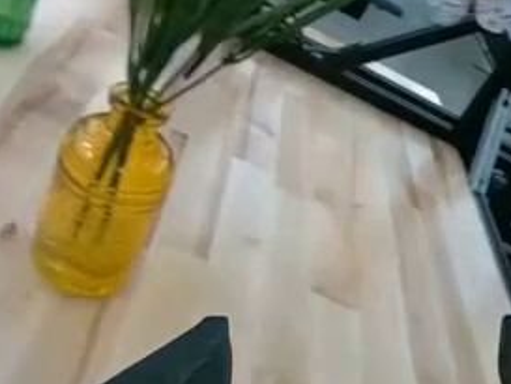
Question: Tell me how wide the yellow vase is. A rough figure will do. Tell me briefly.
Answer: Close to 6 cm.

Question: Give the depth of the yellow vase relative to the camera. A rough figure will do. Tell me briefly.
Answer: Looks like 33 cm.

